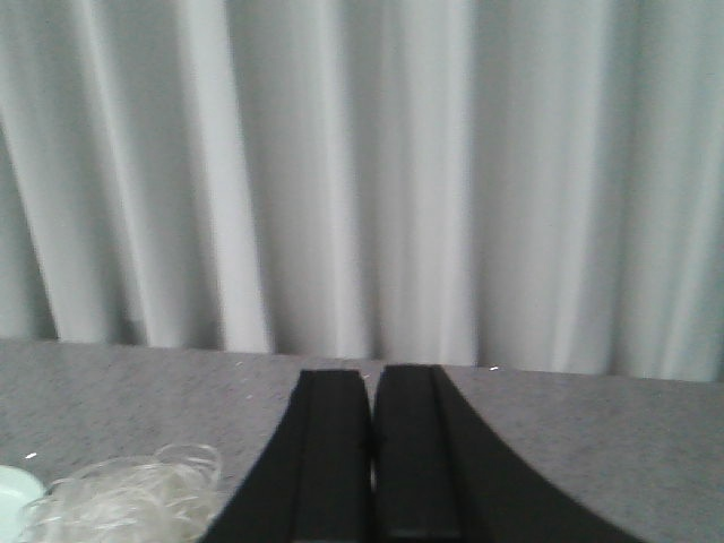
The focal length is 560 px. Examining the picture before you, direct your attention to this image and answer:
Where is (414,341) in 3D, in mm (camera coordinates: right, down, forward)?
(74, 110, 739)

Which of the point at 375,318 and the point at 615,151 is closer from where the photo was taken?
the point at 615,151

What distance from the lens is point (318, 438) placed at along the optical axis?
0.287 ft

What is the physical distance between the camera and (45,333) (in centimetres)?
81.6

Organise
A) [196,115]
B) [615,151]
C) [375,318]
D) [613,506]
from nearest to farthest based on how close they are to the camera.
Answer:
[613,506], [615,151], [196,115], [375,318]

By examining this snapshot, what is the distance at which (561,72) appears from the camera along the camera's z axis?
585mm

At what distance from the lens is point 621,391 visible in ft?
2.136

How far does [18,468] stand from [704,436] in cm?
68.6

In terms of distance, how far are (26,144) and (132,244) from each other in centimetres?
16.7

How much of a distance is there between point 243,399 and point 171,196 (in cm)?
26.6

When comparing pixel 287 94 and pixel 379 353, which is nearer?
pixel 287 94

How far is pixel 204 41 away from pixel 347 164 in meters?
0.201

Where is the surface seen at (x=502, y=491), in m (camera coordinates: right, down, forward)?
(0.018, 0.030, 0.072)

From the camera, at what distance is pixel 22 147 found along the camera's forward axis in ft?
2.193

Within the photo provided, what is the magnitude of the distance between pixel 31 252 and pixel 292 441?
820mm

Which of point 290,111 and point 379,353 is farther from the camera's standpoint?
point 379,353

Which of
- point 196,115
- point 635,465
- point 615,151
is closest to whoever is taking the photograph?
point 635,465

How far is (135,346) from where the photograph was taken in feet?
2.491

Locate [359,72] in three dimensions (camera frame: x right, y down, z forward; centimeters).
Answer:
(0.1, -20.3, 61.0)

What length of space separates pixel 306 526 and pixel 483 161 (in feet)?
1.991

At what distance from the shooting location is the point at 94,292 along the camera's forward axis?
2.488 feet

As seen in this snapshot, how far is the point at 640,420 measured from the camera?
1.976 ft

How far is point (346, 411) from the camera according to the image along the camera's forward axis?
0.311ft
